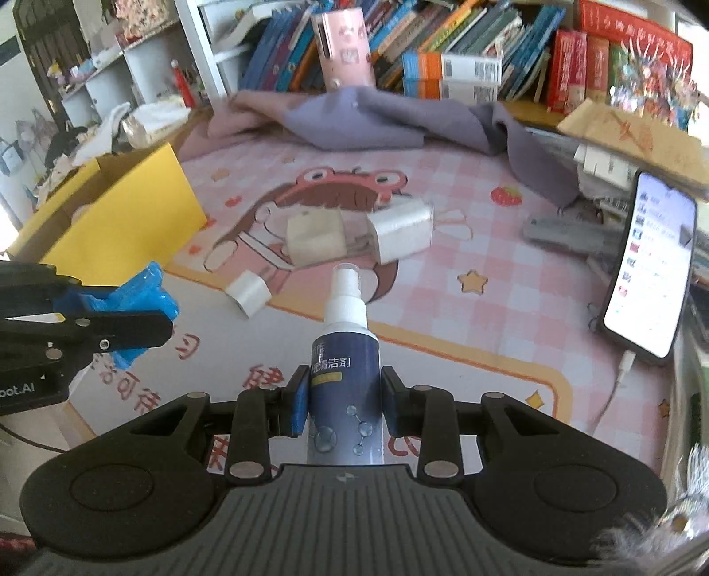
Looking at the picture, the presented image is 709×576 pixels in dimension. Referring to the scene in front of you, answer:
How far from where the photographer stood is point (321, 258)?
300 millimetres

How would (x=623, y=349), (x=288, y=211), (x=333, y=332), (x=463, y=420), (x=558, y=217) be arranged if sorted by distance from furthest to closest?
(x=288, y=211), (x=558, y=217), (x=623, y=349), (x=333, y=332), (x=463, y=420)

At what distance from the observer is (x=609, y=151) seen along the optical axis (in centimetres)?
21.5

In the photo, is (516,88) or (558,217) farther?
(516,88)

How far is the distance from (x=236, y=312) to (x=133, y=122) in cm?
51.0

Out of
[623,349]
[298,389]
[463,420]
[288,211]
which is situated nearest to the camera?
[463,420]

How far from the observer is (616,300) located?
0.187m

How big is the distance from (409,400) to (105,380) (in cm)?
30.5

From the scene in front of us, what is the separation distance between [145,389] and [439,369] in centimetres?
24.3

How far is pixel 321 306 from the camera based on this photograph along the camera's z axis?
271 millimetres

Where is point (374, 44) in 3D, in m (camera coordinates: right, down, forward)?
(0.054, -0.425, 0.442)

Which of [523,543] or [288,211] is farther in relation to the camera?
[288,211]

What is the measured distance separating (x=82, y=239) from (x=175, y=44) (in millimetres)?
960

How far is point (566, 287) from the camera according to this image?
0.773 feet

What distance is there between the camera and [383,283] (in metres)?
0.274

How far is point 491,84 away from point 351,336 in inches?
17.74

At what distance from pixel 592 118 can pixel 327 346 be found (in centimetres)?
37.3

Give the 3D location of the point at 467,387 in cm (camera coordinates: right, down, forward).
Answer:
(8.4, 6.1, 20.5)

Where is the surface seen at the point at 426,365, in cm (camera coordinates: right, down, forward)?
(5.8, 4.9, 22.1)

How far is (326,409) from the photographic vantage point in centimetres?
11.8

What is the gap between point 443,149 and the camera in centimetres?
40.0

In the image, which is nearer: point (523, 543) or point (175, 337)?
point (523, 543)

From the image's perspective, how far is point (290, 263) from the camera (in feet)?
1.014
